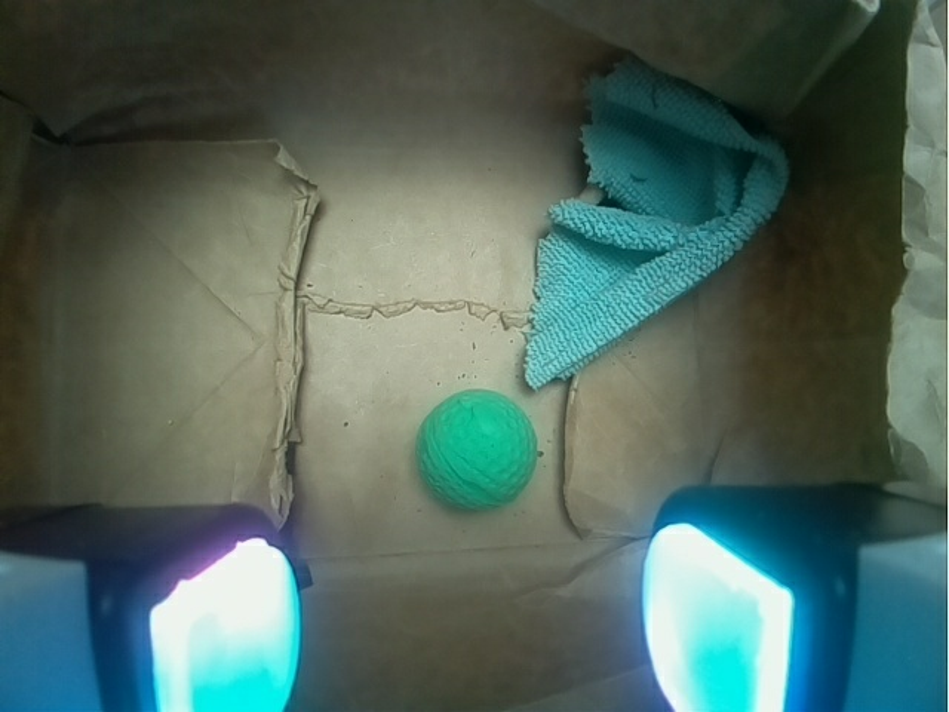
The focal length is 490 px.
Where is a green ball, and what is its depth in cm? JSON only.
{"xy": [475, 450], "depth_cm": 15.6}
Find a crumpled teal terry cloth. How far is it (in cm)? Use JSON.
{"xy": [653, 223], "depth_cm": 16.3}
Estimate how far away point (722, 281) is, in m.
0.193
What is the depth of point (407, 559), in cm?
18.2
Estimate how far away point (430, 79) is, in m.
0.181
